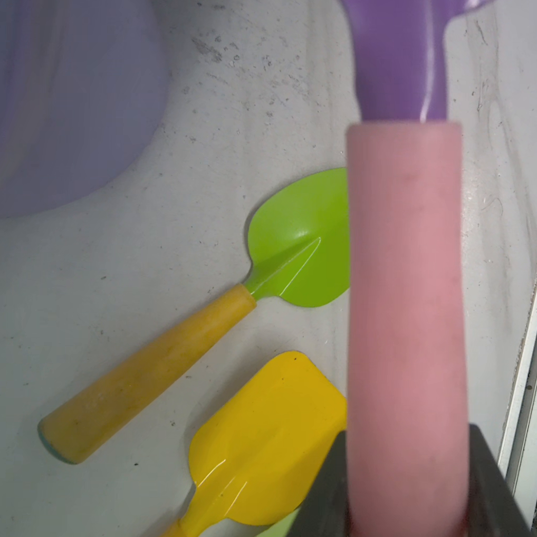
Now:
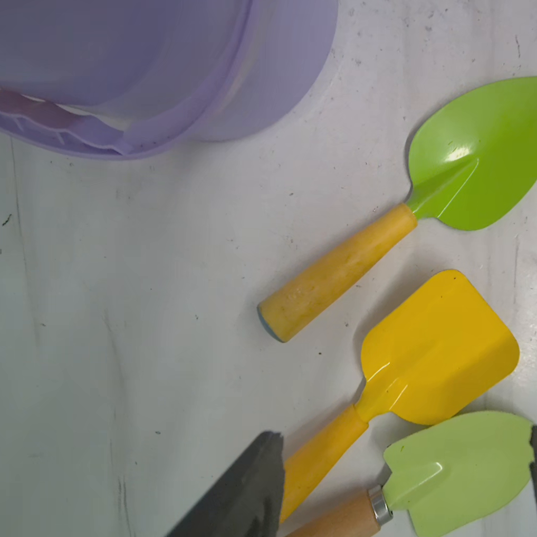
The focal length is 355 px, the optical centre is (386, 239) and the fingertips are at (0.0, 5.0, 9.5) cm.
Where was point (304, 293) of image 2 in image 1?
[108, 399]
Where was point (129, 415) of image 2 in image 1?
out of view
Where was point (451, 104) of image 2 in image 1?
[292, 185]
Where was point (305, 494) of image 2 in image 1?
out of view
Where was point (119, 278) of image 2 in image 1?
out of view
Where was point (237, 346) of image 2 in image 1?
[12, 477]
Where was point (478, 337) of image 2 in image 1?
[323, 416]
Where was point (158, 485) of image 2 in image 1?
out of view
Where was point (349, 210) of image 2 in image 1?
[179, 292]
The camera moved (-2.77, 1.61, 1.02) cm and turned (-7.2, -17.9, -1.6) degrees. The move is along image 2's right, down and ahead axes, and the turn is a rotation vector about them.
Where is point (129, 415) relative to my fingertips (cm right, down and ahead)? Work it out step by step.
Match in image 1: out of view, so can't triangulate
Estimated depth ~ 22.7 cm
Right of the camera ~ -16.5 cm
Down from the camera ~ 10.6 cm
From the fingertips = (right, down, depth) - fingertips = (-16.5, 10.6, 22.7) - (0.0, 5.0, 9.5) = (-16.5, 5.6, 13.2) cm
Would closing now pinch that exact spot? no
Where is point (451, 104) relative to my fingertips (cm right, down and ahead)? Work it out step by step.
Match in image 1: (292, 185)
Lens distortion: small
Without the rotation = (292, 185) rotated by (7.2, 17.9, 1.6) degrees = (406, 139)
Parallax in x = 406 - 451 = -45 px
Pixels from centre = 406 - 386 = 20 px
Depth = (focal length * move right - pixels from centre * move ahead) / parallax = (355 * (-2.77) - 20 * 1.02) / (-45) = (-983.35 - 20.4) / (-45) = -1003.75 / (-45) = 22.3 cm
Right of the camera ~ 4.1 cm
Down from the camera ~ -8.0 cm
From the fingertips = (right, down, depth) - fingertips = (4.1, -8.0, 22.3) - (0.0, 5.0, 9.5) = (4.1, -13.0, 12.8) cm
Would closing now pinch that exact spot? no
